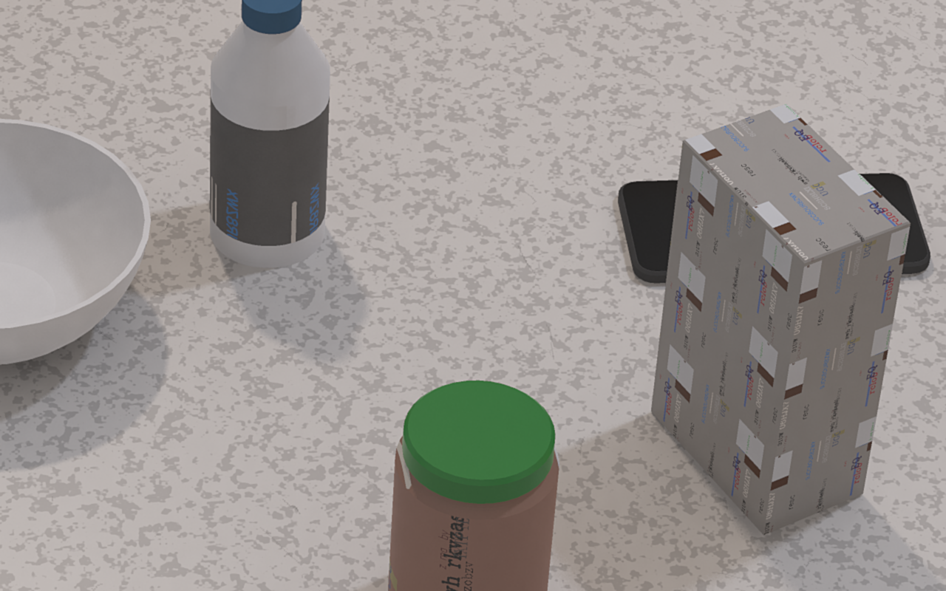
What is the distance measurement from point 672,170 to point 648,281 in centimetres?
9.5

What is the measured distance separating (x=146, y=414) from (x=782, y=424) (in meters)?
0.318

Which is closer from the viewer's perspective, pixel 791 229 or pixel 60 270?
pixel 791 229

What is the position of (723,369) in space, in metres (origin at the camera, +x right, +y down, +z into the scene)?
(0.119, 0.035, 1.724)

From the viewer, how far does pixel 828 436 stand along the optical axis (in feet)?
5.646

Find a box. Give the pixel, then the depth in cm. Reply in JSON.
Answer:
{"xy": [777, 316], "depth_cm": 166.3}

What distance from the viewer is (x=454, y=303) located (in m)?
1.857

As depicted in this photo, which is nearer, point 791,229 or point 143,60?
point 791,229

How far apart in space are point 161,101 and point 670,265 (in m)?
0.362

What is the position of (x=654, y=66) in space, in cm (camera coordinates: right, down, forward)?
(10.1, -12.7, 201.4)

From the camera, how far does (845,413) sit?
5.631ft

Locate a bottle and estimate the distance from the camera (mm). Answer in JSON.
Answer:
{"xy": [269, 138], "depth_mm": 1812}

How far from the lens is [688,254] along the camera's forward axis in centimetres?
171.8

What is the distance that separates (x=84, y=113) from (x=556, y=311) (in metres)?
0.292

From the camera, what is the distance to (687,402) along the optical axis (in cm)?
176.6

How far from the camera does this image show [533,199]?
192.2 centimetres

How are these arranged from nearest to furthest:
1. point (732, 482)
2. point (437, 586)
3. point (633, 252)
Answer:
1. point (437, 586)
2. point (732, 482)
3. point (633, 252)

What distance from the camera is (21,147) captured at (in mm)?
1859

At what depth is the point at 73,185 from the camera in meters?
1.857
